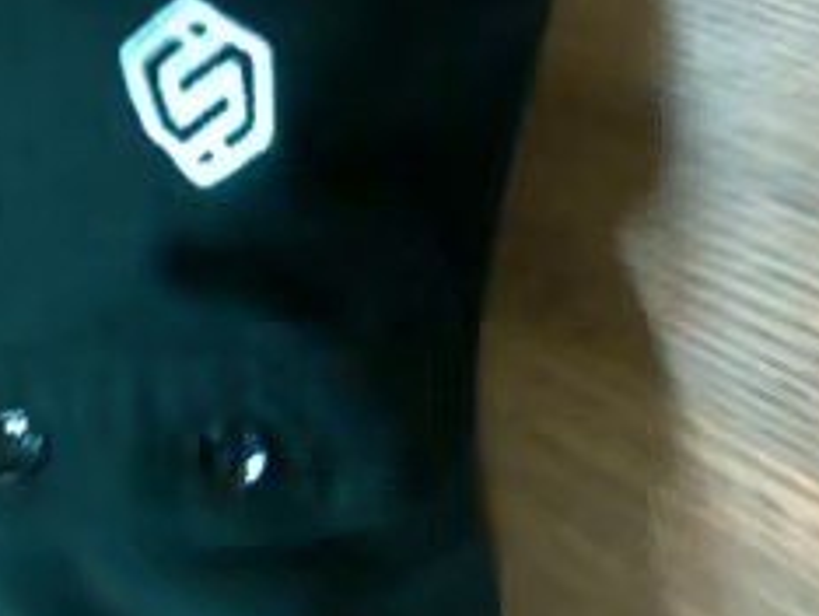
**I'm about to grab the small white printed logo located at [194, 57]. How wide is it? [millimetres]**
23 millimetres

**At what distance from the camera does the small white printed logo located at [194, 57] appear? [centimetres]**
14.9 centimetres

